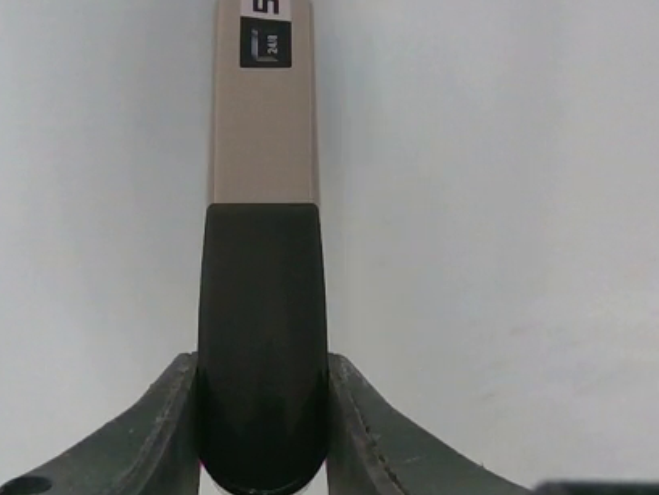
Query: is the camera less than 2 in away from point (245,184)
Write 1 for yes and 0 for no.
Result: 0
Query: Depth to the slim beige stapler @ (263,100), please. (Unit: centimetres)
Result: 15.1 cm.
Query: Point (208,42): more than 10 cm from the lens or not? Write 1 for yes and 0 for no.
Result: 1
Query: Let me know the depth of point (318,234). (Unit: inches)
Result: 5.4 in.
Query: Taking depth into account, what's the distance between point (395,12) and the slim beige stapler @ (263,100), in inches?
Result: 4.0 in.
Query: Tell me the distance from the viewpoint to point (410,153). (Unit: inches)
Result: 9.3 in.
